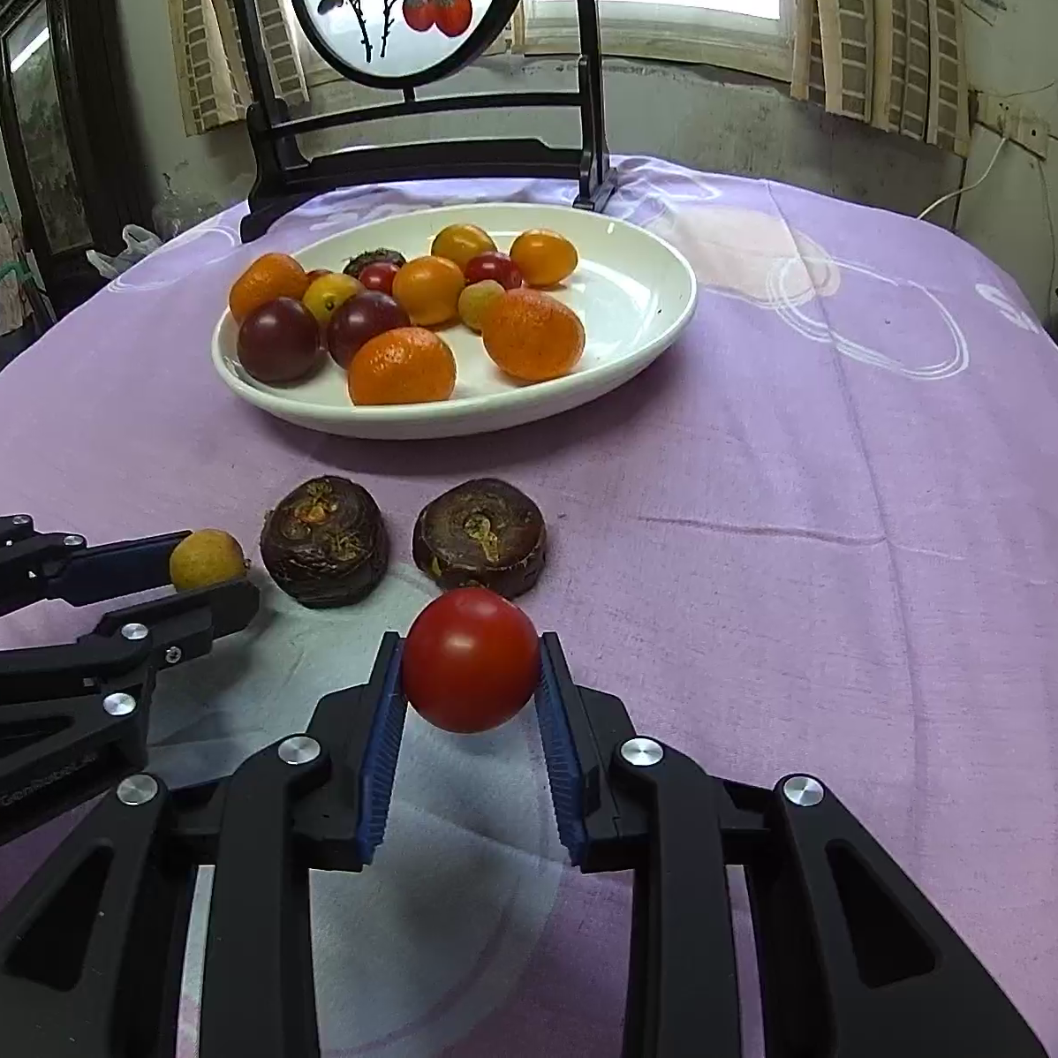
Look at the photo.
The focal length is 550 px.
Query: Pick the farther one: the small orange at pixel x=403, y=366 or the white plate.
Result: the white plate
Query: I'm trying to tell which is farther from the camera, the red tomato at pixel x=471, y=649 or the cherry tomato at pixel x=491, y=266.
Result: the cherry tomato
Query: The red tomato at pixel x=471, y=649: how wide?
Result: approx. 1.1in
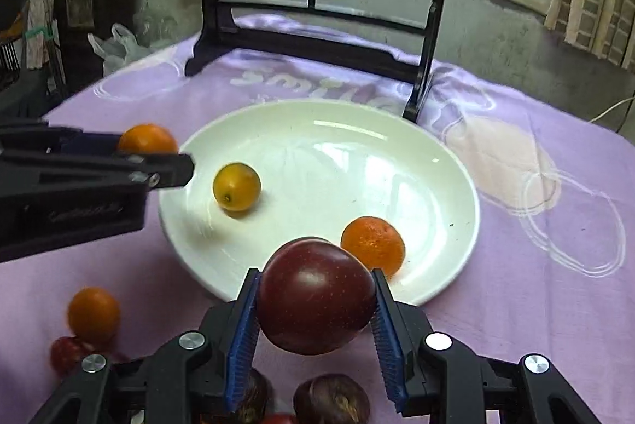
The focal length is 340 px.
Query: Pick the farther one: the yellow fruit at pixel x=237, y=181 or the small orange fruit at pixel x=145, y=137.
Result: the yellow fruit
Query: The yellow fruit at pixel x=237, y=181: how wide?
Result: approx. 1.4in
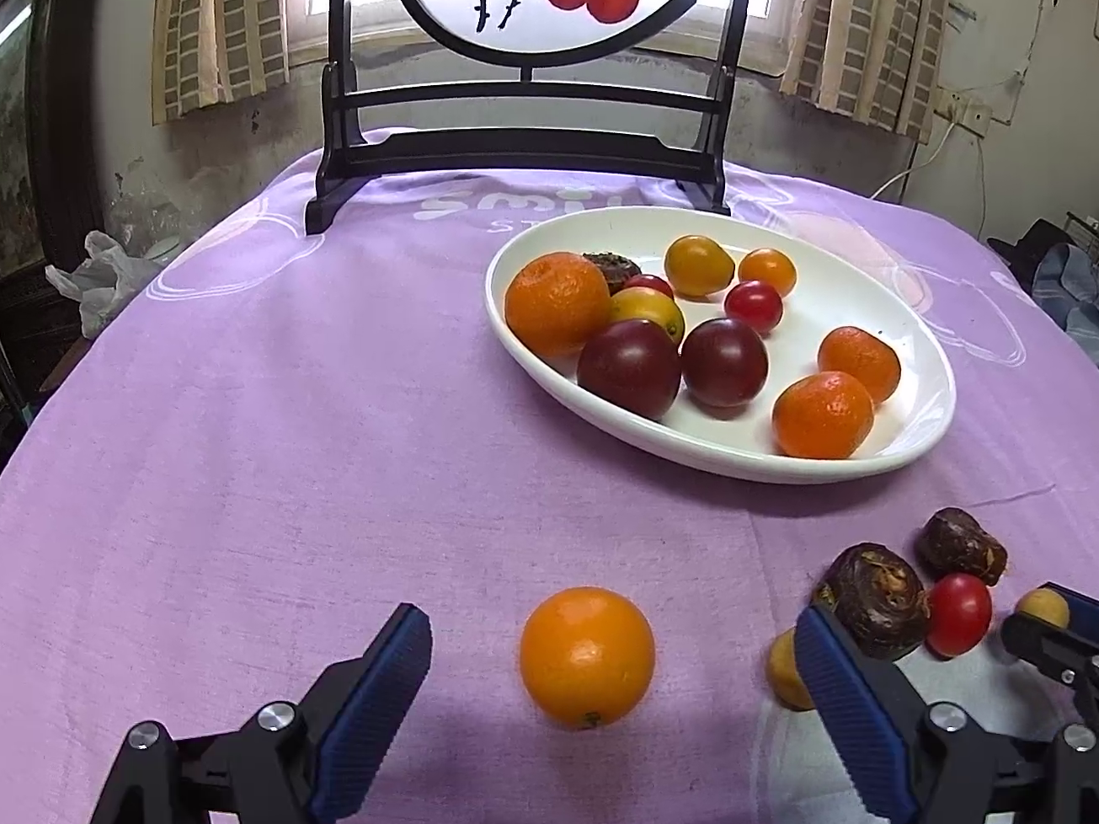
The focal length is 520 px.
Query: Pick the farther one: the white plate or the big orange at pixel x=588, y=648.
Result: the white plate
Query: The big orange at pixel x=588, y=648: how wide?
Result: approx. 1.4in
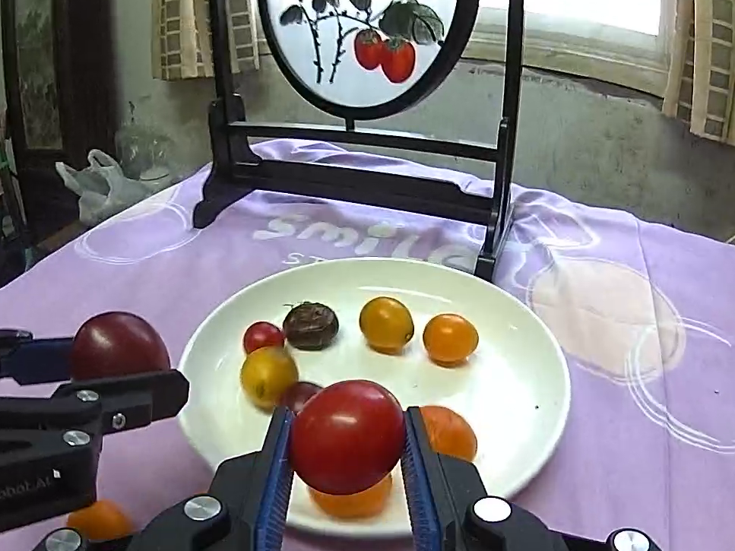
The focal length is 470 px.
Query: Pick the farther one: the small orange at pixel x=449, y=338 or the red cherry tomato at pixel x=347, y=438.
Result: the small orange
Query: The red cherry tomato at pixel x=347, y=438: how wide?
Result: approx. 1.1in
